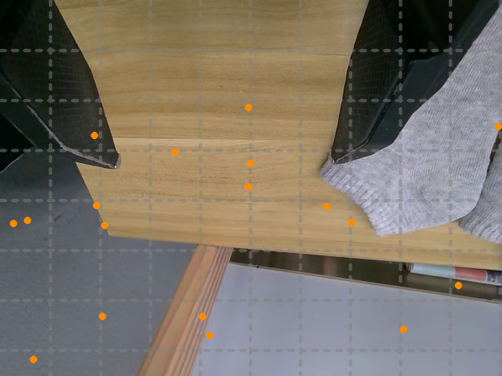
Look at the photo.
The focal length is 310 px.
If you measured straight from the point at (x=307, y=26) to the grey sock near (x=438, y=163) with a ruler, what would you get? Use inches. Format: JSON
{"result_in": 4.1}
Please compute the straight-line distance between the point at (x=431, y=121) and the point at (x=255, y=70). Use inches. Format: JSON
{"result_in": 3.7}
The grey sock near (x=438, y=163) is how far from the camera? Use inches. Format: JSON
{"result_in": 6.7}
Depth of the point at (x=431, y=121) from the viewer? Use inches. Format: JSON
{"result_in": 6.2}
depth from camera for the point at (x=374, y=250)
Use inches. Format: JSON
{"result_in": 9.1}
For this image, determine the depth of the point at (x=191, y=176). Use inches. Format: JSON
{"result_in": 8.3}
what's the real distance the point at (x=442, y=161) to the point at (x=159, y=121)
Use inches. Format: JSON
{"result_in": 6.6}
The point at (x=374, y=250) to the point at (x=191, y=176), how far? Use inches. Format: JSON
{"result_in": 5.8}
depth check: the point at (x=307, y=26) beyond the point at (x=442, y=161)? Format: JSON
{"result": false}
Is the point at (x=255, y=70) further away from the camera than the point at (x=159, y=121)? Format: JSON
{"result": false}
